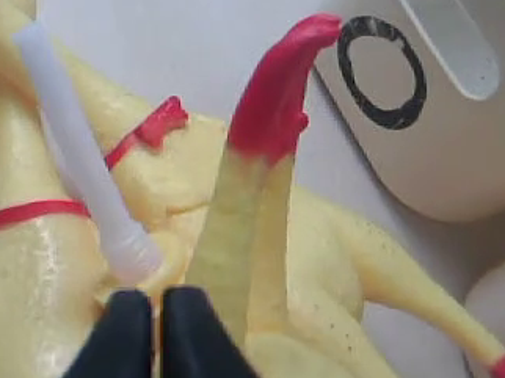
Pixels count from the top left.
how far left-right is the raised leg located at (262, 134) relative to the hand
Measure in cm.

2.7 cm right

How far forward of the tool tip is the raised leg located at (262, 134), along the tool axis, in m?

0.078 m

